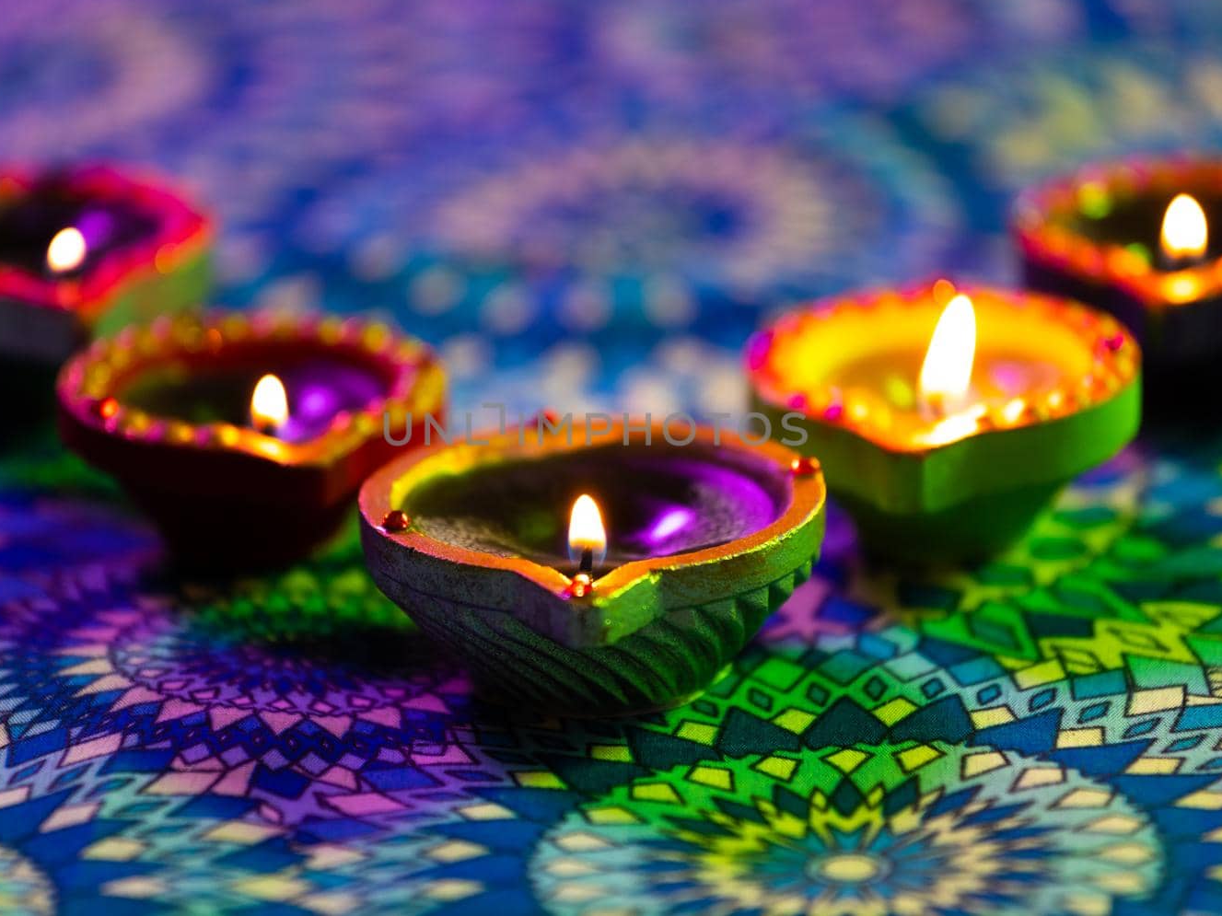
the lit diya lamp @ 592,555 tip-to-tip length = 0.07 m
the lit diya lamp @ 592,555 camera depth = 0.41 m
